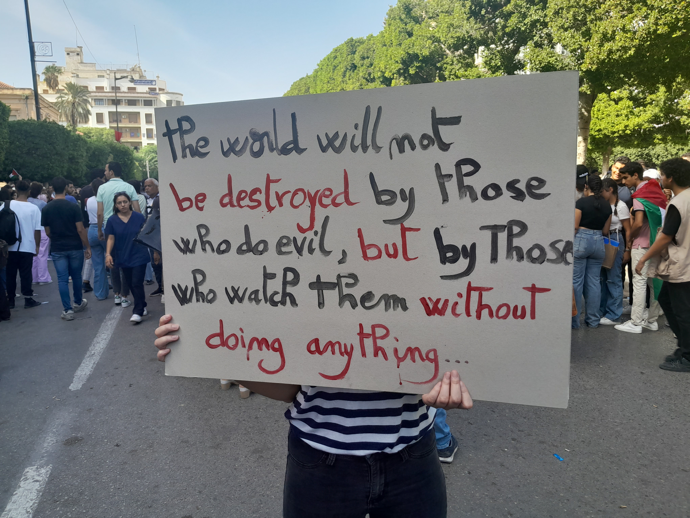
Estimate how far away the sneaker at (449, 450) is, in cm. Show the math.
Opposite edges: (451, 434), (451, 462)
Actual size across the view ≈ 16.7 cm
Size in pixels = 462 − 434 = 28 px
Focal length ≈ 520 px
Depth = focal length × actual size ÷ size in pixels = 520 × 16.7 ÷ 28 = 310.1 cm
